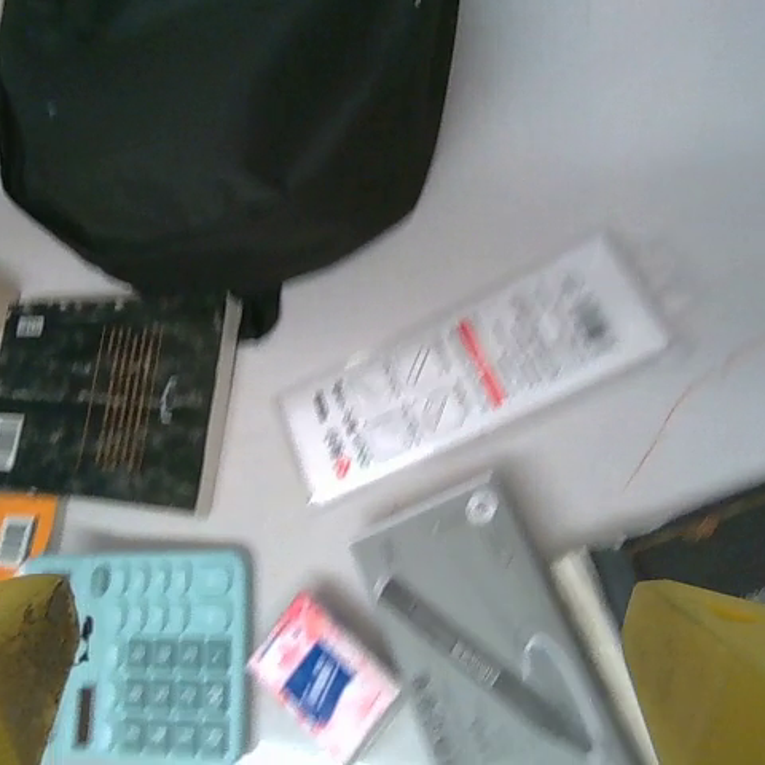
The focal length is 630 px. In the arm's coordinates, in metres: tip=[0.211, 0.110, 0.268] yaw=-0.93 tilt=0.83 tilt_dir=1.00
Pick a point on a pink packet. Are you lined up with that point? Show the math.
Pink packet: pixel (321, 671)
Spot straight below the gripper: (514, 585)
Error right in the image ≈ -0.101 m
Error up in the image ≈ -0.045 m
Image right, in the arm's axes = (cos(yaw), sin(yaw)) = (cos(-0.93), sin(-0.93)) = (0.598, -0.802)
Image up, in the arm's axes = (-sin(yaw), cos(yaw)) = (0.802, 0.598)
Move = error right × image right + error up × image up = -0.101 × (0.598, -0.802) + (-0.045) × (0.802, 0.598) = (-0.096, 0.054) m
New position = tip + move = (0.211, 0.110) + (-0.096, 0.054) = (0.115, 0.164) m
Length of the move = √((-0.096)² + 0.054²) = 0.110 m
Lined up (within 0.02 m)? 0.110 ≥ 0.02, so no
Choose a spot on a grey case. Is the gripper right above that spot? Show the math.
Grey case: pixel (472, 612)
Spot straight below the gripper: (514, 585)
Error right in the image ≈ -0.020 m
Error up in the image ≈ -0.013 m
Image right, in the arm's axes = (cos(yaw), sin(yaw)) = (cos(-0.93), sin(-0.93)) = (0.598, -0.802)
Image up, in the arm's axes = (-sin(yaw), cos(yaw)) = (0.802, 0.598)
Move = error right × image right + error up × image up = -0.020 × (0.598, -0.802) + (-0.013) × (0.802, 0.598) = (-0.022, 0.008) m
New position = tip + move = (0.211, 0.110) + (-0.022, 0.008) = (0.189, 0.118) m
Length of the move = √((-0.022)² + 0.008²) = 0.023 m
Lined up (within 0.02 m)? 0.023 ≥ 0.02, so no
